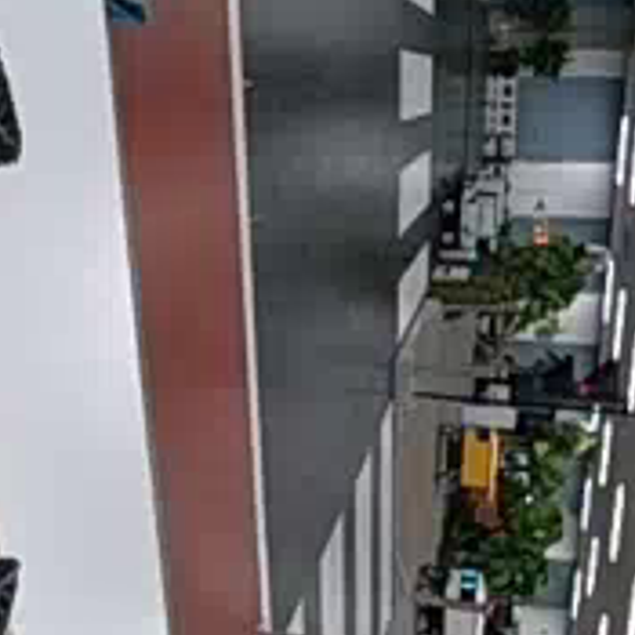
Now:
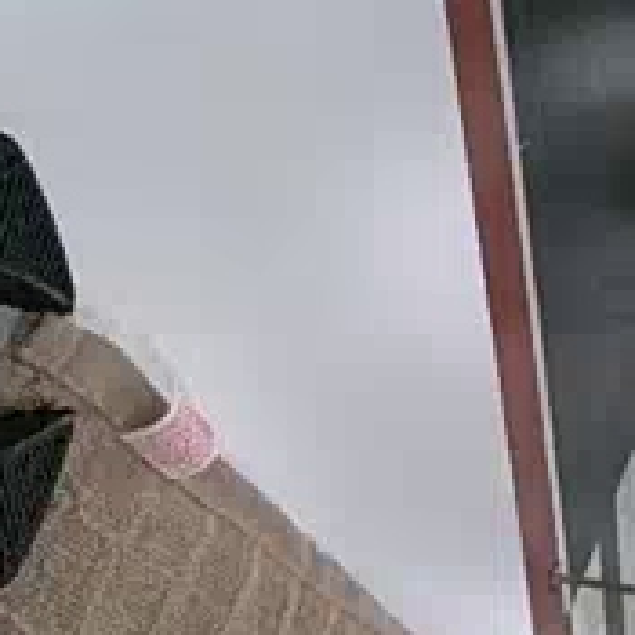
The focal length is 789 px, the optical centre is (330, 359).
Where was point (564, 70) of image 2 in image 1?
[298, 159]
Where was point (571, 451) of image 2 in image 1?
[281, 512]
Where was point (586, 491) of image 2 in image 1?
[292, 548]
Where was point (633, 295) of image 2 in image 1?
[349, 370]
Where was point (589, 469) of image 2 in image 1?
[298, 526]
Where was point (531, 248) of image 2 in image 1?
[255, 316]
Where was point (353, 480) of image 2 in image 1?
out of view
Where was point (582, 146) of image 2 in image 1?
[310, 229]
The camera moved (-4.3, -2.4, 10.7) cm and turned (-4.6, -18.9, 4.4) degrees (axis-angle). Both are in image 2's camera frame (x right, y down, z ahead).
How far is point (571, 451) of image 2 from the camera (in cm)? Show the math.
In image 1: (281, 512)
Lens distortion: small
Without the rotation = (281, 512) rotated by (4.6, 18.9, -4.4) degrees = (555, 444)
Disparity in x = 555 - 571 = -16 px
Pixels from centre = 555 - 330 = 225 px
Depth = (focal length × move right - pixels from centre × move ahead) / disparity = (789 × (-4.3) - 225 × 10.7) / (-16) = (-3392.7 - 2407.5) / (-16) = -5800.2 / (-16) = 362.5 cm
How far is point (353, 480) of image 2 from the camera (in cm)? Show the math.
In image 1: out of view, so can't triangulate
Depth ≈ 33.5 cm
